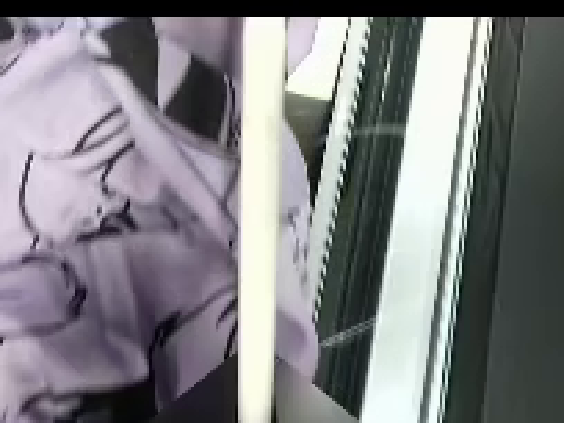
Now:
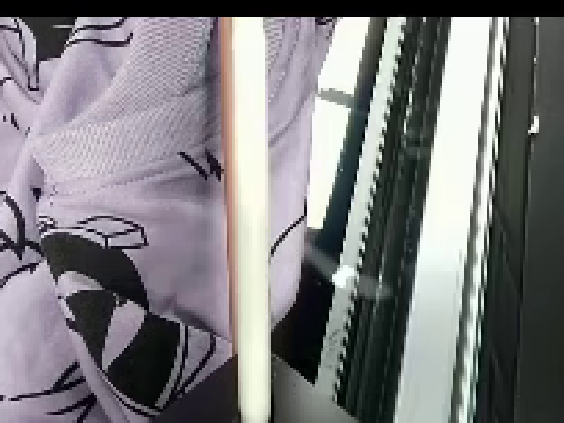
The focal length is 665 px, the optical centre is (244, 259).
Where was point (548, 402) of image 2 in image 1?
[531, 153]
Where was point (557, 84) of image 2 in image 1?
out of view
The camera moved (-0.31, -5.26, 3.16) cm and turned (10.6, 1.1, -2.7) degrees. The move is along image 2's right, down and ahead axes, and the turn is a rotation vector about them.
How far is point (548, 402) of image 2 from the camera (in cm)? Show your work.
In image 1: (531, 153)
Lens distortion: small
Corrected for the turn = (531, 153) rotated by (-10.6, -1.1, 2.7) degrees = (515, 290)
Disparity in y = 290 - 402 = -112 px
Pixels from centre = 290 - 259 = 31 px
Depth = (focal length * move down - pixels from centre * move ahead) / disparity = (665 * (-5.26) - 31 * 3.16) / (-112) = (-3497.9 - 97.96) / (-112) = -3595.86 / (-112) = 32.1 cm
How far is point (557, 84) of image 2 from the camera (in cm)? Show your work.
In image 1: out of view, so can't triangulate
Estimated depth ≈ 42.3 cm
